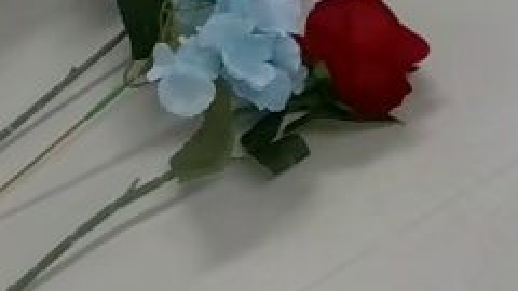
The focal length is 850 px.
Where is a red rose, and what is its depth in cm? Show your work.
Pixel: (370, 59)
Opposite edges: (323, 1), (404, 93)
Size in the image = √((404 − 323)² + (93 − 1)²) = 123 px
Real size ≈ 7.6 cm
Distance from the camera = focal length × real size / size in the image = 850 × 7.6 / 123 = 52.5 cm
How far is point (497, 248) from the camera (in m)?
0.46
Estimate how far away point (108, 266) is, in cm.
52.9
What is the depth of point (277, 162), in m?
0.52
